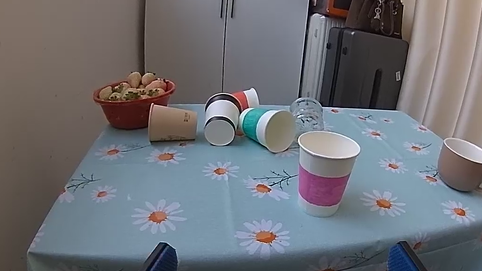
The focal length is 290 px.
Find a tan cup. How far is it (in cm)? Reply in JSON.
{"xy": [171, 122], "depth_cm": 46.9}
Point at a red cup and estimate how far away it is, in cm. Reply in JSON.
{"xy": [246, 97], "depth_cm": 57.2}
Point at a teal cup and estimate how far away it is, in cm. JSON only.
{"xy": [268, 127], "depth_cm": 47.0}
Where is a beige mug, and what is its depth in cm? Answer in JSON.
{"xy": [466, 165], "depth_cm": 41.0}
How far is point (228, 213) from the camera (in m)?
0.345
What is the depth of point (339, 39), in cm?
137.5
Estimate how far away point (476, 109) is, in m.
0.989
